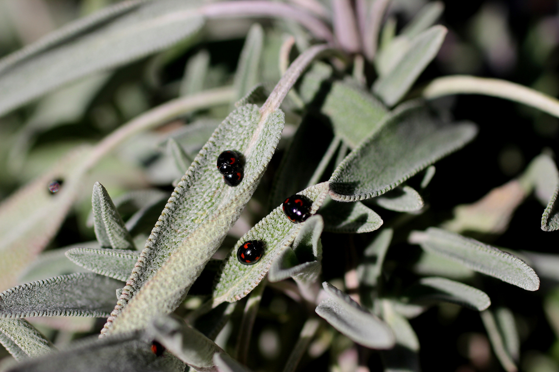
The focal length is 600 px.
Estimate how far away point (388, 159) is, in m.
0.081
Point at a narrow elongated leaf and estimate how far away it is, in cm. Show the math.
Position in the image: (397, 154)
Edges: (331, 189), (469, 123)
Size in pixels = √((469 − 331)² + (189 − 123)²) = 153 px
Real size ≈ 2.1 cm
Depth = focal length × real size / size in pixels = 600 × 2.1 / 153 = 8.2 cm
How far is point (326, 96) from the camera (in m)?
0.087
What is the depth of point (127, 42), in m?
0.107
